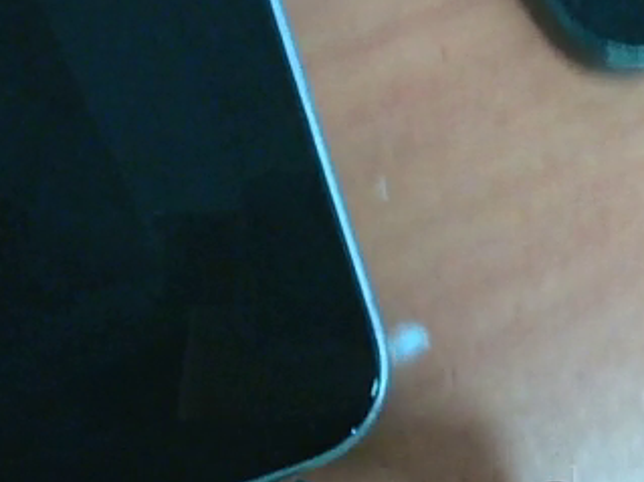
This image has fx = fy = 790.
| the surface at (527, 293) observed depth (mm) | 101 |
| straight-line distance the surface at (196, 257) to the surface at (414, 200) (mm) | 28 |
| the surface at (267, 247) range from camera (mm) | 94 |
